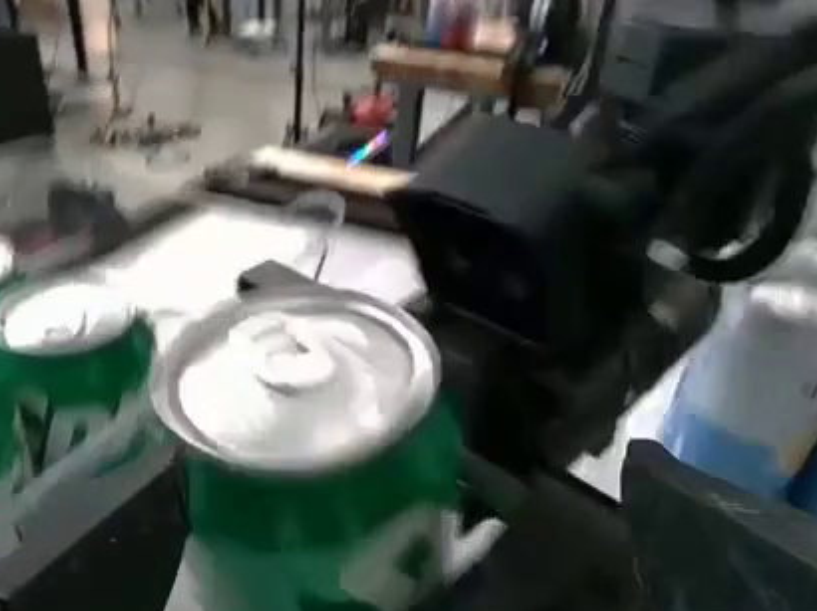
Question: offset fingertips→the can located at (305, 478), gripper frame, all three axes
In m, please.
Answer: 0.018 meters to the left, 0.004 meters down, 0.006 meters forward

